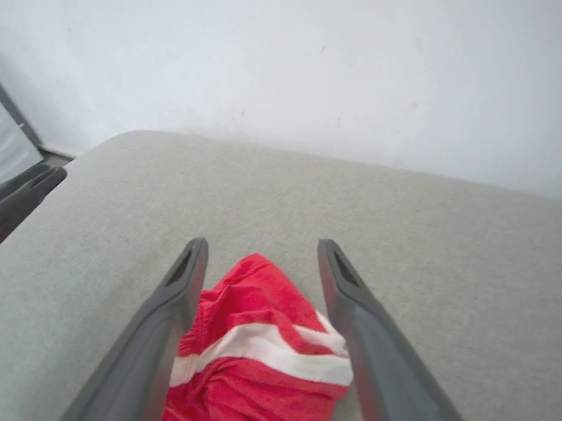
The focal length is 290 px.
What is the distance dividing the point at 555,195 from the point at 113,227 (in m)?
0.642

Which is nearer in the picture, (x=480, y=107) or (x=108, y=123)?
(x=480, y=107)

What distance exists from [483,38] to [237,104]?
17.49 inches

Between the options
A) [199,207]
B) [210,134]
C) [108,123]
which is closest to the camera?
[199,207]

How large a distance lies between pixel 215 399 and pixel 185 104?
69.3cm

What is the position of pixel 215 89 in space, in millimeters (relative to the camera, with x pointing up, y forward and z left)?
(271, 636, 148)

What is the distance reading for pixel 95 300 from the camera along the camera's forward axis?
0.940 feet

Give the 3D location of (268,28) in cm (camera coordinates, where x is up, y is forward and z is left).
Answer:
(31.0, 48.5, 2.2)

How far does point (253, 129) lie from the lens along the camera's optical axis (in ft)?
2.180

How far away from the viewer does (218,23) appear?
1.716 feet

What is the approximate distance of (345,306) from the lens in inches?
3.16

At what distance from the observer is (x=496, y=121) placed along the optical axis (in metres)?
0.422

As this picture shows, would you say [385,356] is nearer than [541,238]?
Yes

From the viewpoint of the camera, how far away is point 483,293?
24.8 centimetres

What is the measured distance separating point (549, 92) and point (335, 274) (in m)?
0.459

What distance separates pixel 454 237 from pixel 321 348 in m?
0.194

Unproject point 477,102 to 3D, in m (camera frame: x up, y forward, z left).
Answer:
(0.153, 0.416, -0.278)

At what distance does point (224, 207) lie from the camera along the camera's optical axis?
35.8 centimetres

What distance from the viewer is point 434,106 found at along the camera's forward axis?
0.447m

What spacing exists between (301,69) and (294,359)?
0.477 metres

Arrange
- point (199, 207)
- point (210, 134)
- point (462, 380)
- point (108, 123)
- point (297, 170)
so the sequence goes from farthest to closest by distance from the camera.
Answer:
point (108, 123), point (210, 134), point (297, 170), point (199, 207), point (462, 380)

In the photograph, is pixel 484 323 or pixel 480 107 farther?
pixel 480 107

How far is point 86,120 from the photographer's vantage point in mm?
1033
